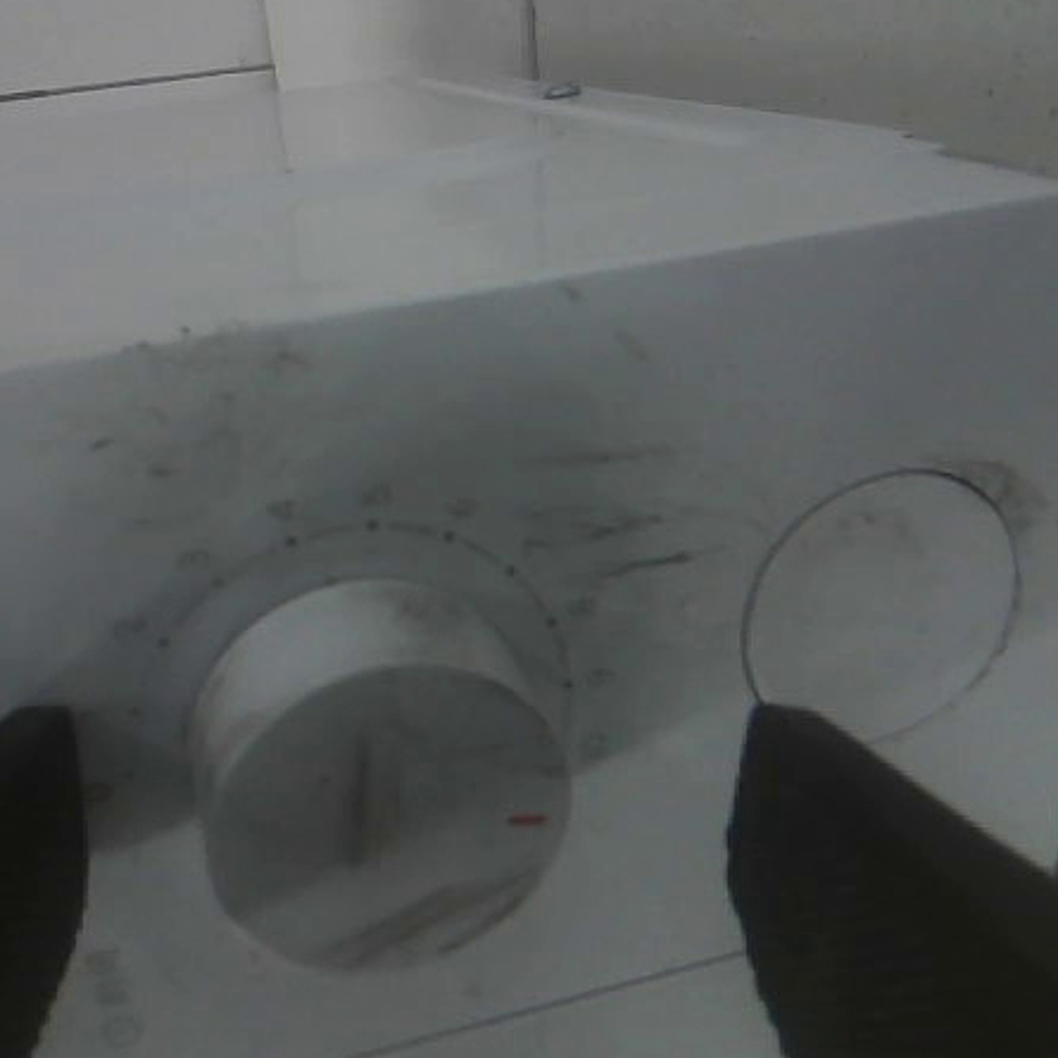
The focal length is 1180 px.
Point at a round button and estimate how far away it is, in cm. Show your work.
Pixel: (381, 761)
Endpoints: (352, 584), (410, 960)
Size in the image = sqrt((410 - 352)**2 + (960 - 584)**2) = 380 px
Real size ~ 3.9 cm
Depth = focal length * real size / size in the image = 1180 * 3.9 / 380 = 12.1 cm
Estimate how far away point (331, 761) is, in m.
0.11
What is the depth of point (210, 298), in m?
0.12
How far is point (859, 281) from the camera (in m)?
0.13
